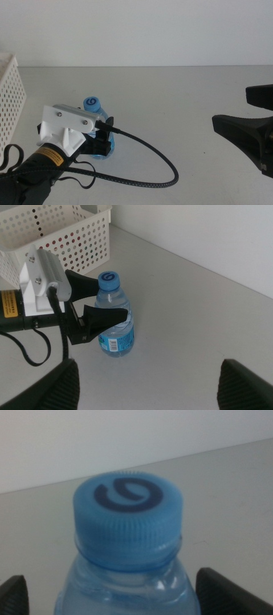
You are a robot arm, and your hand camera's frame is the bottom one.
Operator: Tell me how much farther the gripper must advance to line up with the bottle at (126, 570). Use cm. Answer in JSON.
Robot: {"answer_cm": 14.5}
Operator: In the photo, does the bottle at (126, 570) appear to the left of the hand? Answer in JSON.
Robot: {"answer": false}
